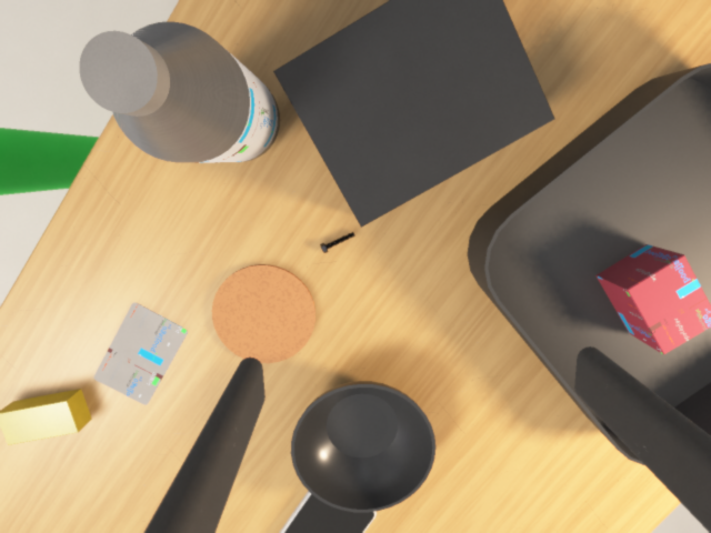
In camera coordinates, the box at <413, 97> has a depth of 0.308 m.
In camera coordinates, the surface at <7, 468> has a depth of 0.438 m.
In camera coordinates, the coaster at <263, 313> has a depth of 0.403 m.
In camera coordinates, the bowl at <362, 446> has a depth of 0.435 m.
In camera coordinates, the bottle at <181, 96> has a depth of 0.205 m.
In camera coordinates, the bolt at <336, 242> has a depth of 0.388 m.
